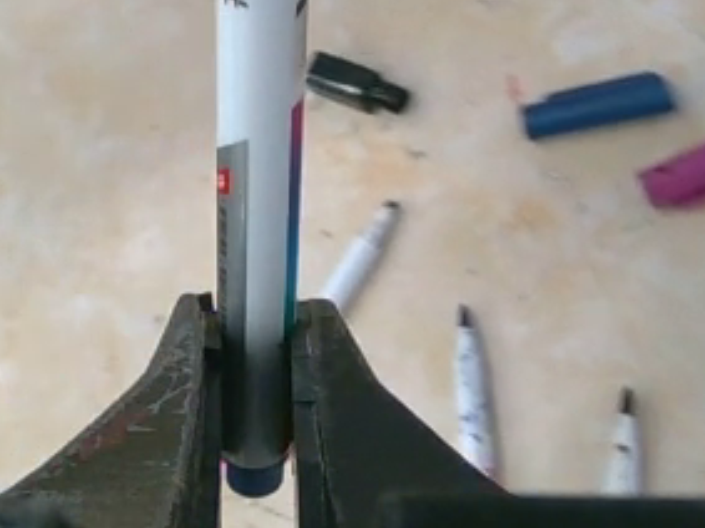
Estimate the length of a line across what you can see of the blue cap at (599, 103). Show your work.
Physical size ≈ 4.1 cm
Endpoints: (521, 120), (668, 90)
Size in pixels = √((668 − 521)² + (120 − 90)²) = 150 px
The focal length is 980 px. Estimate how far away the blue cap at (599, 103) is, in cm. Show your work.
Depth = focal length × physical size / size in pixels = 980 × 4.1 / 150 = 26.8 cm
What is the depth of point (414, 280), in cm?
29.2
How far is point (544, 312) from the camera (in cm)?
27.4
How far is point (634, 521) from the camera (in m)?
0.034
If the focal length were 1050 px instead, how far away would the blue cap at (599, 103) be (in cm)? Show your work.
Depth = focal length × physical size / size in pixels = 1050 × 4.1 / 150 = 28.7 cm
